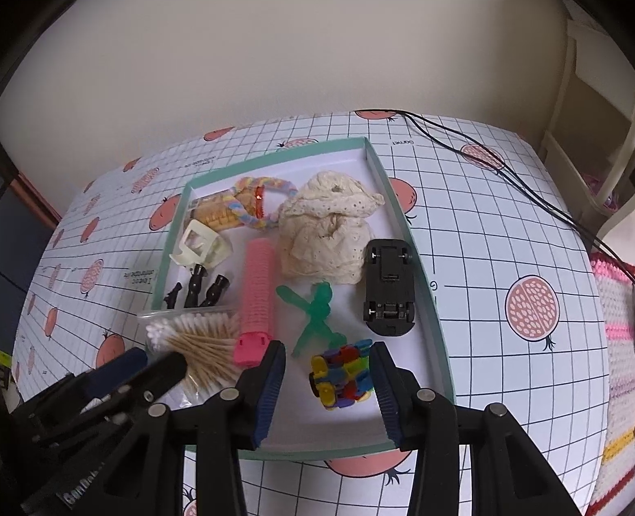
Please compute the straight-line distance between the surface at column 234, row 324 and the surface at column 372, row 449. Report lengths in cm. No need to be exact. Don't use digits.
Thirteen centimetres.
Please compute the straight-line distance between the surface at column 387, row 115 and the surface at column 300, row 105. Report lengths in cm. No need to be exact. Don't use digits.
Seventeen centimetres.
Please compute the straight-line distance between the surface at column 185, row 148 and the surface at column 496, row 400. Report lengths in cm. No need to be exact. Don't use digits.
Sixty centimetres.
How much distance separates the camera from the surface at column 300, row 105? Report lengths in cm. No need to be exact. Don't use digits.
Forty-two centimetres.
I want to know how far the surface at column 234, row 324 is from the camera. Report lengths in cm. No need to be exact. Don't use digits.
Seventeen centimetres.
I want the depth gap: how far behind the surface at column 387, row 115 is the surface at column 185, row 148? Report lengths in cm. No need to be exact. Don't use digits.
Eight centimetres.
